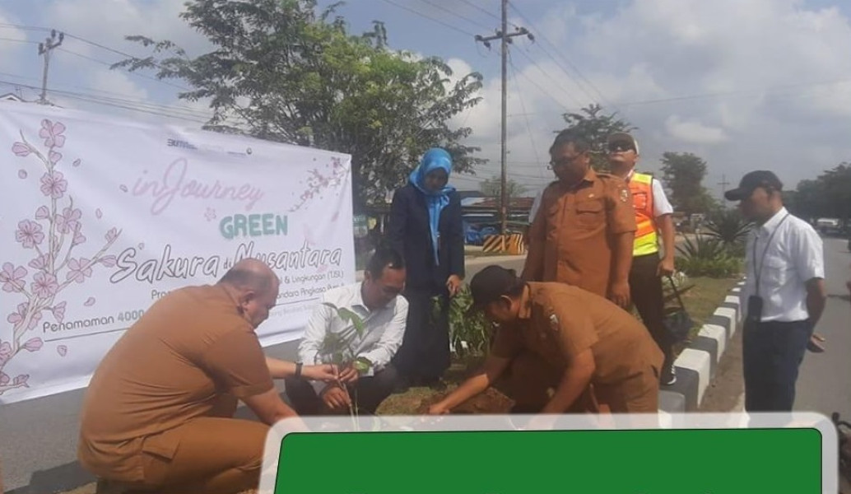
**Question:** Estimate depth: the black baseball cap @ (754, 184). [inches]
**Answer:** The depth is 181.6 inches.

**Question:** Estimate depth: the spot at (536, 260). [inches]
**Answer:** The depth is 243.8 inches.

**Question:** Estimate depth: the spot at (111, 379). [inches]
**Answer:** The depth is 220.5 inches.

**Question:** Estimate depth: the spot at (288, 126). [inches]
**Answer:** The depth is 196.1 inches.

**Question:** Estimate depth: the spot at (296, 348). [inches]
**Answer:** The depth is 223.7 inches.

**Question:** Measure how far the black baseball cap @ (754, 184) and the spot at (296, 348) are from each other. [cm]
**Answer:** Approximately 265.7 centimeters.

